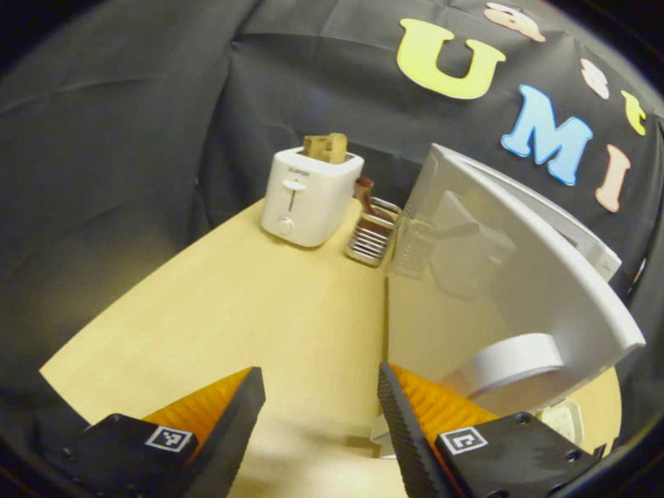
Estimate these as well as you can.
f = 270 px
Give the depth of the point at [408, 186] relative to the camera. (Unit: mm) 819 millimetres
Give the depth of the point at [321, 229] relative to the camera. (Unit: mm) 476 millimetres
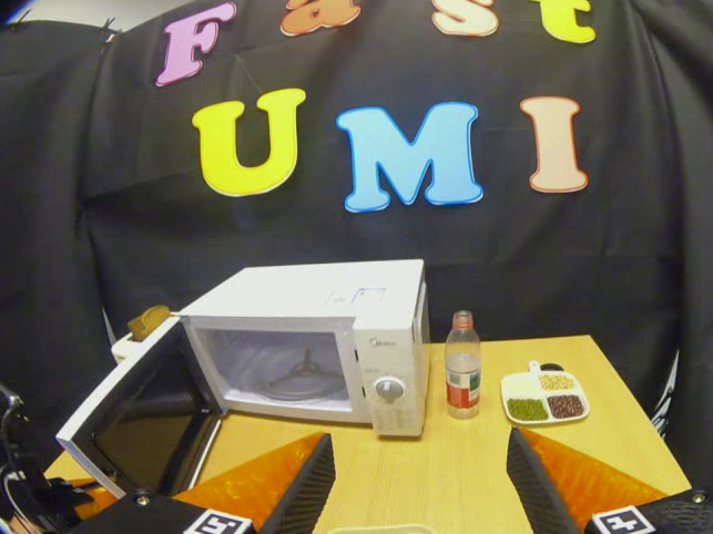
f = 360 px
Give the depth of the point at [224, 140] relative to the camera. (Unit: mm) 859 millimetres
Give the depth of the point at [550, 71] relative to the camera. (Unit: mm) 680 millimetres
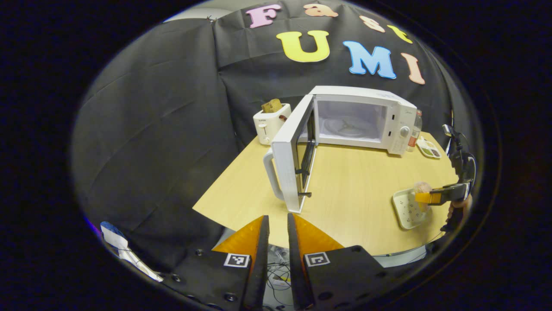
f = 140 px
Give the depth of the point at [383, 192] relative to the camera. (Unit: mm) 337 millimetres
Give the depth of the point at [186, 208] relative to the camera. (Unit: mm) 699 millimetres
